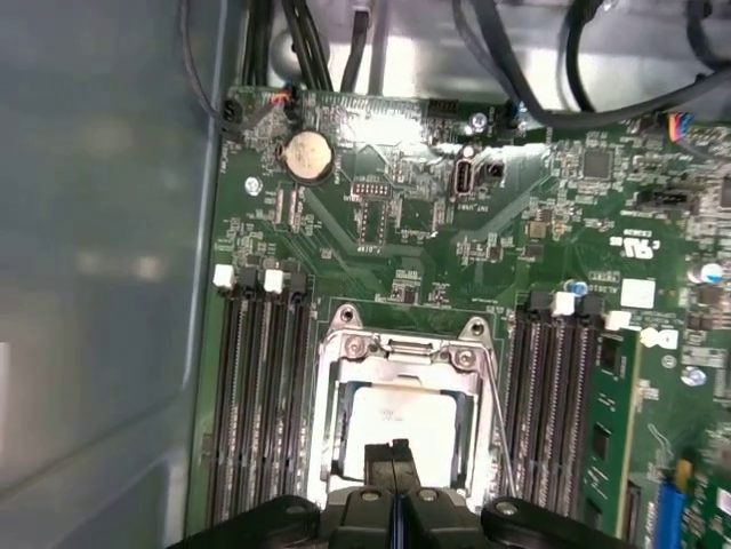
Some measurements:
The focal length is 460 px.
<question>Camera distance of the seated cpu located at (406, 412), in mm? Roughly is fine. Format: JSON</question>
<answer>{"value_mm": 187}</answer>
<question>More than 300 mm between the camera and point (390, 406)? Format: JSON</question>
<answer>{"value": false}</answer>
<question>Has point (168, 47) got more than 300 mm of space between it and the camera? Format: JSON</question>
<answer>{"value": false}</answer>
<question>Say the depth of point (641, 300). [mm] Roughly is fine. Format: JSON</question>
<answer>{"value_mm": 191}</answer>
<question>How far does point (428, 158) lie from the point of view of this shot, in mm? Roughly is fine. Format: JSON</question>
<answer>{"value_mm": 195}</answer>
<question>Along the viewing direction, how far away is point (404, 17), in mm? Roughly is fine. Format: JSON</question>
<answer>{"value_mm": 209}</answer>
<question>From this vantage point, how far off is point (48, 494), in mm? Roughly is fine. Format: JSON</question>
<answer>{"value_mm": 115}</answer>
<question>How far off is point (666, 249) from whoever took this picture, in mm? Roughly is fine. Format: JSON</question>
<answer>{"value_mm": 190}</answer>
